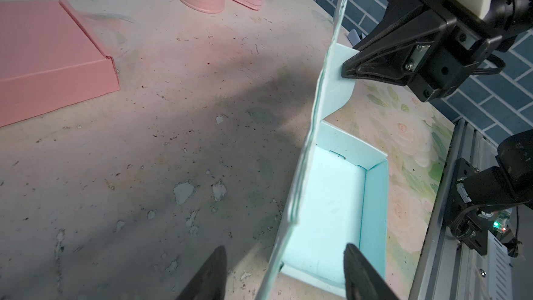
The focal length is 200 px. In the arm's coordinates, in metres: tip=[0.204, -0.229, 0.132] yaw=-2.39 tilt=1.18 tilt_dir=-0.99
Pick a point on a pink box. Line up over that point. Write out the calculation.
Pink box: pixel (57, 67)
Spot straight below the gripper: (281, 254)
Gap right in the picture ≈ -0.190 m
Gap up in the picture ≈ 0.149 m
Picture right, in the arm's axes = (cos(yaw), sin(yaw)) = (cos(-2.39), sin(-2.39)) = (-0.731, -0.683)
Picture up, in the arm's axes = (-sin(yaw), cos(yaw)) = (0.683, -0.731)
Move = gap right × picture right + gap up × picture up = -0.190 × (-0.731, -0.683) + 0.149 × (0.683, -0.731) = (0.241, 0.021) m
Target = tip + move = (0.204, -0.229) + (0.241, 0.021) = (0.445, -0.208) m
Length of the move = √(0.241² + 0.021²) = 0.242 m
Lined up already (within 0.02 m)? 0.242 ≥ 0.02, so no
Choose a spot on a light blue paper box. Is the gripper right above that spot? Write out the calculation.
Light blue paper box: pixel (337, 206)
Spot straight below the gripper: (281, 254)
Gap right in the picture ≈ 0.126 m
Gap up in the picture ≈ 0.081 m
Picture right, in the arm's axes = (cos(yaw), sin(yaw)) = (cos(-2.39), sin(-2.39)) = (-0.731, -0.683)
Picture up, in the arm's axes = (-sin(yaw), cos(yaw)) = (0.683, -0.731)
Move = gap right × picture right + gap up × picture up = 0.126 × (-0.731, -0.683) + 0.081 × (0.683, -0.731) = (-0.037, -0.145) m
Target = tip + move = (0.204, -0.229) + (-0.037, -0.145) = (0.167, -0.374) m
Length of the move = √((-0.037)² + (-0.145)²) = 0.150 m
Lined up (within 0.02 m)? 0.150 ≥ 0.02, so no
